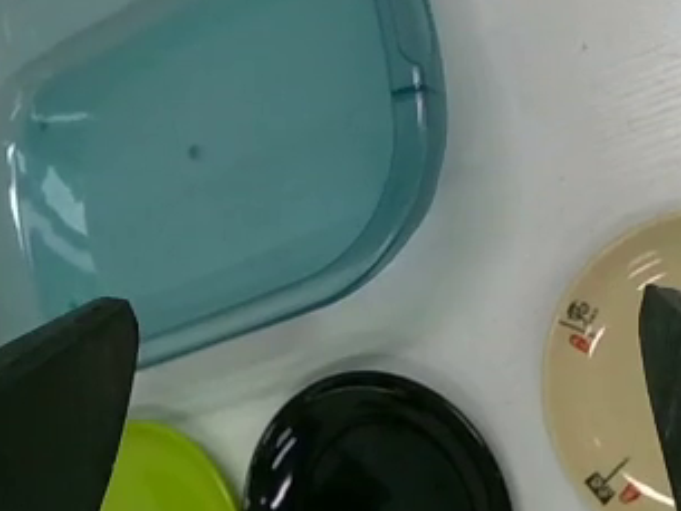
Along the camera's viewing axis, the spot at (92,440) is 13.5 cm out.
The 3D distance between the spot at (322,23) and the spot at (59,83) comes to 20.3 cm.
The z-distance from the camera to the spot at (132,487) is 53.1 cm.
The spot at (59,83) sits 59.0 cm from the camera.
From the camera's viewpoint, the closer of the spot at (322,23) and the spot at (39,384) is the spot at (39,384).
